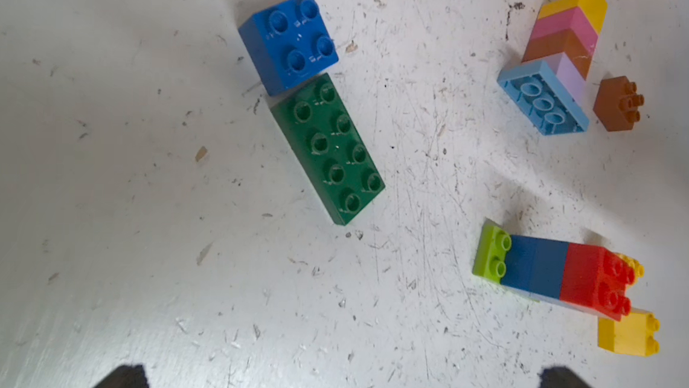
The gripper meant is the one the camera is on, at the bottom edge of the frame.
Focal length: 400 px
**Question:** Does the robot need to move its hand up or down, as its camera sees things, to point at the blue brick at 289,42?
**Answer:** Up.

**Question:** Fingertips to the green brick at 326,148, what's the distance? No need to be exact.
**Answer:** 11 cm.

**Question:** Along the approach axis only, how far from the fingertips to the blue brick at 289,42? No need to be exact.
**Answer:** 11 cm.

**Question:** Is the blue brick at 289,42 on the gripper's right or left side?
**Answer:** Left.

